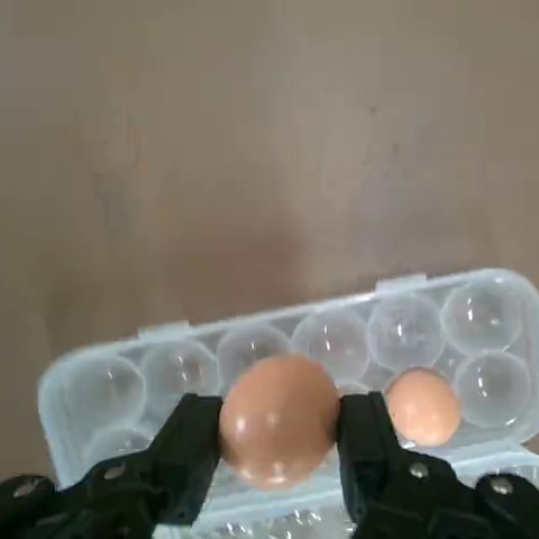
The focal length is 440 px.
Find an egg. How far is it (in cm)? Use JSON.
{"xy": [279, 412], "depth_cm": 11.8}
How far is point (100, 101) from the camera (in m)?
0.275
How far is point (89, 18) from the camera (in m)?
0.270
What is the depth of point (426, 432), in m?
0.250
